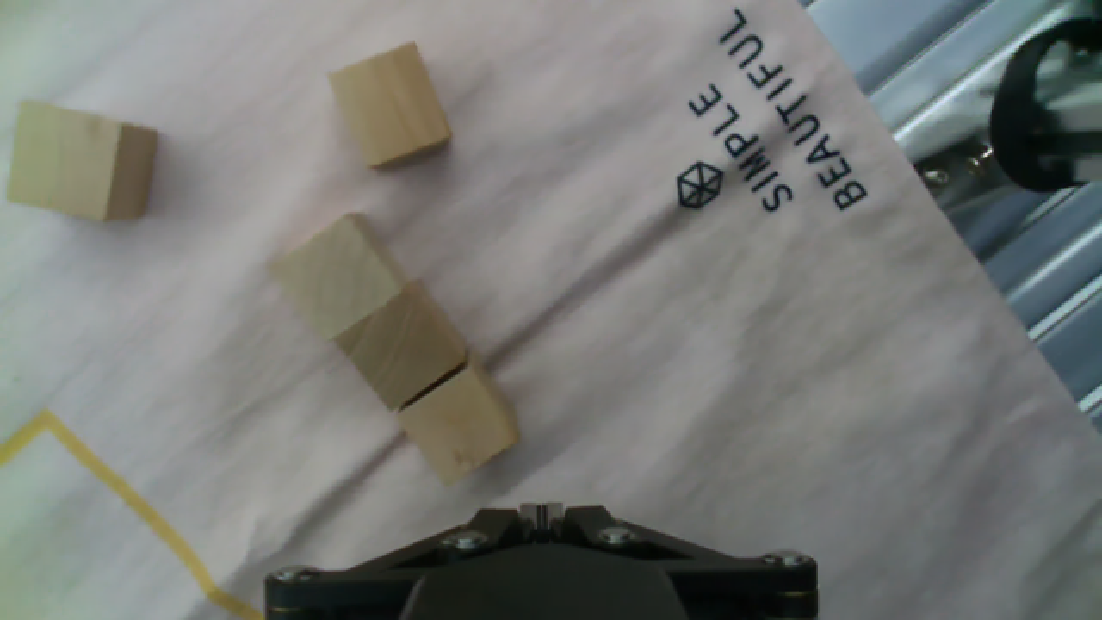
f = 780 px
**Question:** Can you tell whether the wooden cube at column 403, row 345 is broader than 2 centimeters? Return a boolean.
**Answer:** true

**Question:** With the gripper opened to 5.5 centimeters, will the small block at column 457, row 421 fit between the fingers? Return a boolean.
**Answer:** true

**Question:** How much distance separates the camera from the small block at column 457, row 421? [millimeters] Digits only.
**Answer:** 257

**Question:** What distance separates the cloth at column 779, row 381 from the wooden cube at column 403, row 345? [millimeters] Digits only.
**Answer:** 142

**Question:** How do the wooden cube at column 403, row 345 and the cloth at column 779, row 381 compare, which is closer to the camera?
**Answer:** wooden cube

